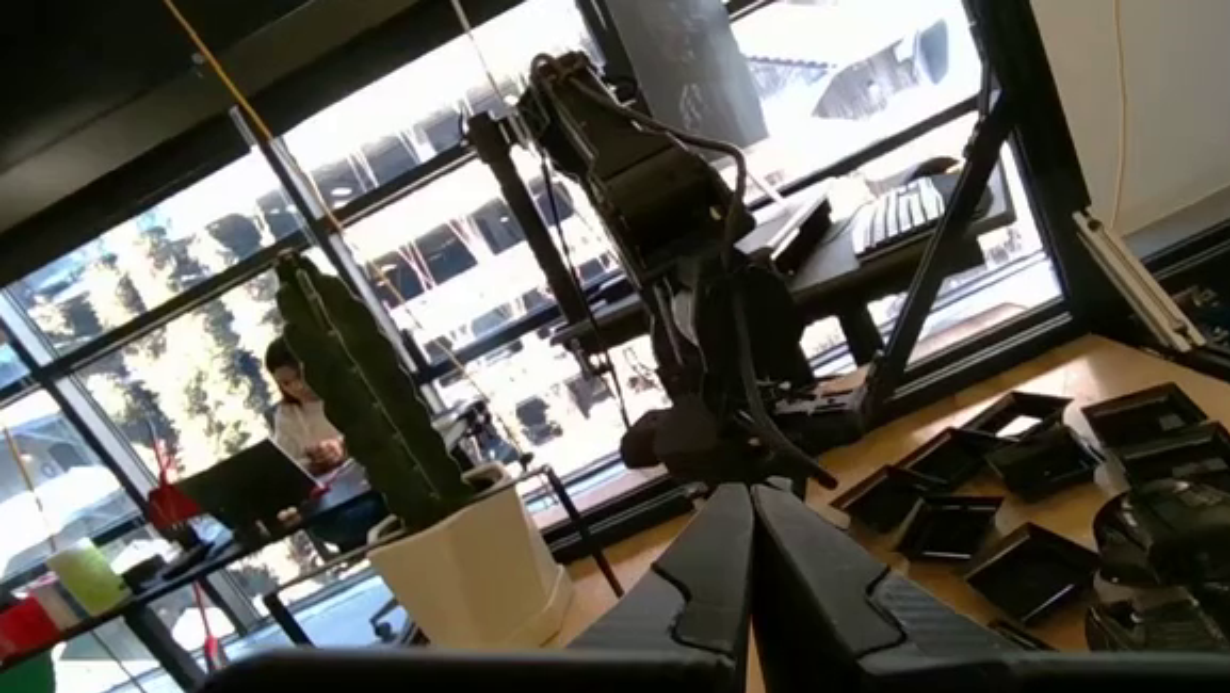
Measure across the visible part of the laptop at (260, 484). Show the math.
Real span ≈ 32.4 cm
Edges: (207, 510), (299, 465)
Apparent span = √((299 − 207)² + (510 − 465)²) = 102 px
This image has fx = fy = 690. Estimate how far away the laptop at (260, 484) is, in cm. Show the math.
Depth = focal length × real span ÷ apparent span = 690 × 32.4 ÷ 102 = 219.2 cm
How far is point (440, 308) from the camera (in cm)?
323.2
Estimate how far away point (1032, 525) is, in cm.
41.4
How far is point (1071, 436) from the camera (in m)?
0.475
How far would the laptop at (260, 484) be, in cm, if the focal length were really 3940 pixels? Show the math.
Depth = focal length × real span ÷ apparent span = 3940 × 32.4 ÷ 102 = 1251.5 cm
